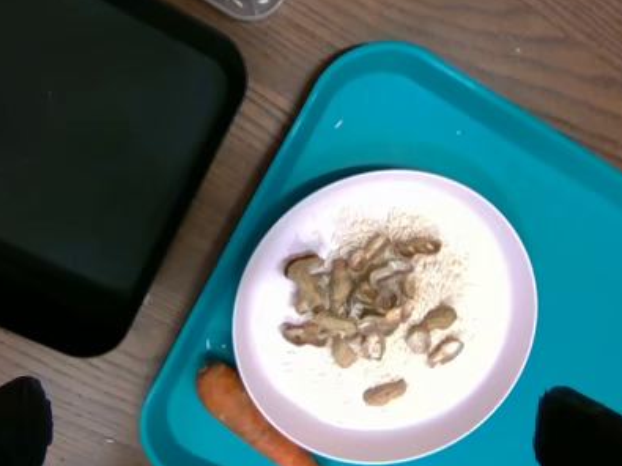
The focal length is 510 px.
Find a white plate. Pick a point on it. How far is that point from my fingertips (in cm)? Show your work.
Where the fingertips would meet: pixel (289, 406), depth ≈ 9.5 cm
White plate: pixel (353, 433), depth ≈ 33.0 cm
Forward = object depth - fingertip depth = 33.0 - 9.5 = 23.5 cm
Right of the fingertips ≈ 3.9 cm
Down from the fingertips ≈ 10.1 cm
Total distance = √(forward² + right² + down²) = √(23.5² + 3.9² + 10.1²) = 25.9 cm
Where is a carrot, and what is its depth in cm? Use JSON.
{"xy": [224, 397], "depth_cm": 29.6}
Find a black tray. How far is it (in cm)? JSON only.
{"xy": [14, 99], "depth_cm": 27.9}
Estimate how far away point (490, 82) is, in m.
0.308
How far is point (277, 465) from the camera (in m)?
0.317
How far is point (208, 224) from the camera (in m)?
0.306
